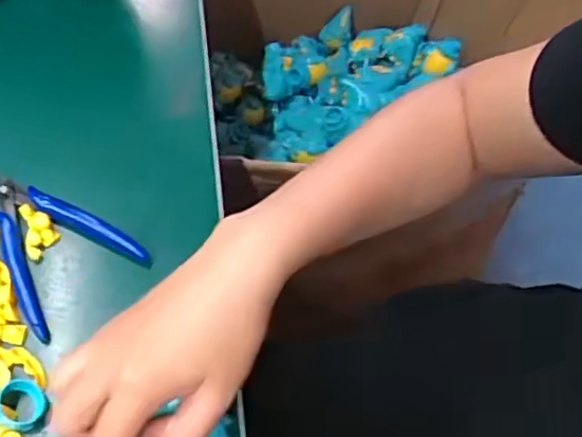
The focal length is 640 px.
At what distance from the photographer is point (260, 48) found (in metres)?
1.011

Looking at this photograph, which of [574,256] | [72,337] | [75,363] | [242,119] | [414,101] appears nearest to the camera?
[75,363]

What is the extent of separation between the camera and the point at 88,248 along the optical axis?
39.1cm

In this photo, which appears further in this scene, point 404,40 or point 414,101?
point 404,40

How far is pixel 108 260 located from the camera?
39.2 cm

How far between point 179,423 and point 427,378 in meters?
0.168

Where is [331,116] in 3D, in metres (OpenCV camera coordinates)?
(0.051, -0.136, 0.882)

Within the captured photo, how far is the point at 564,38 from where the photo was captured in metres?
0.363

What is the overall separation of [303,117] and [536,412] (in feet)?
2.029

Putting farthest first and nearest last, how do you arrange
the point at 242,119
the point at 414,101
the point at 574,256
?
the point at 242,119 → the point at 574,256 → the point at 414,101

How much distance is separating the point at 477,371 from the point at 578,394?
0.055m

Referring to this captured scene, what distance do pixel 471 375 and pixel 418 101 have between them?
0.170 meters

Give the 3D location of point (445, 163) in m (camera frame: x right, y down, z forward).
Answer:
(0.092, -0.033, 0.409)

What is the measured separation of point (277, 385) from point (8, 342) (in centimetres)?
16.2

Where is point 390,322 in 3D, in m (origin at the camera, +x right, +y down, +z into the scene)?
(0.059, 0.063, 0.401)

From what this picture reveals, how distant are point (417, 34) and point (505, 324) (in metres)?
0.755

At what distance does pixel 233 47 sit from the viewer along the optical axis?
1001mm

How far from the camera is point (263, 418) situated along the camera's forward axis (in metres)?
0.389

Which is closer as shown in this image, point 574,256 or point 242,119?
point 574,256

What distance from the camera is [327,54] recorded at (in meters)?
1.098

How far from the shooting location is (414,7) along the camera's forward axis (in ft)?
3.793

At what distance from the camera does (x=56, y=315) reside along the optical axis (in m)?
0.370

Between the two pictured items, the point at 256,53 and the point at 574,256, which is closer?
the point at 574,256
